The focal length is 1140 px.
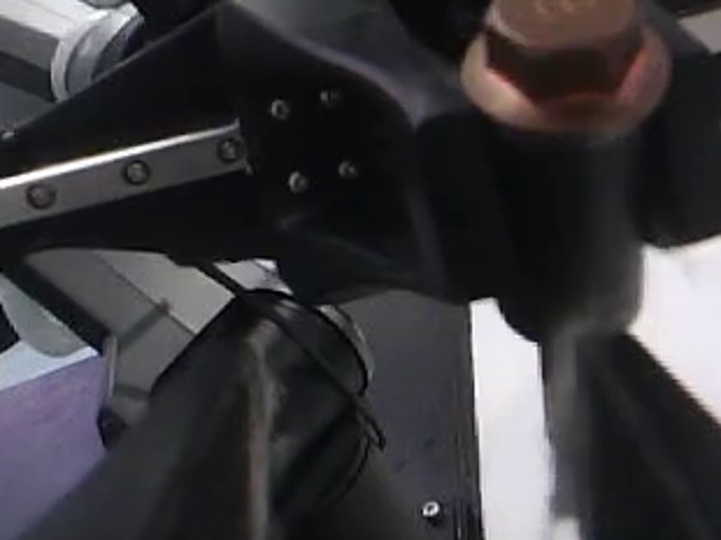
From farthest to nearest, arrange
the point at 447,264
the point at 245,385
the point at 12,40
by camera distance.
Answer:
1. the point at 12,40
2. the point at 447,264
3. the point at 245,385

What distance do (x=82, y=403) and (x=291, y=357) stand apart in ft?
1.344

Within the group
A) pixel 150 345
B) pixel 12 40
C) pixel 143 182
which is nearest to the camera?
pixel 143 182

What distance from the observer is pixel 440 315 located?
0.725 meters

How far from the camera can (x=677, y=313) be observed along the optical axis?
62.6cm

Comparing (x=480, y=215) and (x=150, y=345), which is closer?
(x=480, y=215)

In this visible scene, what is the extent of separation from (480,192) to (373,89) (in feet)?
0.093

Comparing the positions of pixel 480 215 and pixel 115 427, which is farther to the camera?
pixel 115 427

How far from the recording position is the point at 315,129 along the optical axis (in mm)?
172

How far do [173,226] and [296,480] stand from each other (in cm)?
29.4

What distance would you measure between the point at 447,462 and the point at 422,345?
10.6cm

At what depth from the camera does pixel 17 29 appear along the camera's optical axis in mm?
417

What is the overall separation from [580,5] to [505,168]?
0.76 inches

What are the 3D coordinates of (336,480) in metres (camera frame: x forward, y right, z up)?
(0.485, -0.010, -0.085)

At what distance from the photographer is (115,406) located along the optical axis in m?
0.458

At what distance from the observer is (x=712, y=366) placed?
584mm

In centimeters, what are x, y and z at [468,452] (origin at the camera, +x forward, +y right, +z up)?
(61.9, 5.7, -9.5)

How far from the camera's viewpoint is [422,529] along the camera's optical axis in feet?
1.780

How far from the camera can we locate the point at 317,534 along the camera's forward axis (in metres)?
0.484

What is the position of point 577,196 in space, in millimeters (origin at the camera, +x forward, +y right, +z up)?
(119, 23, 8)

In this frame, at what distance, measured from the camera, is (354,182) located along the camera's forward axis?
0.174 meters

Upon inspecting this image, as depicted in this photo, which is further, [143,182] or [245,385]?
[143,182]

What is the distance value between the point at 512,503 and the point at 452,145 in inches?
18.56
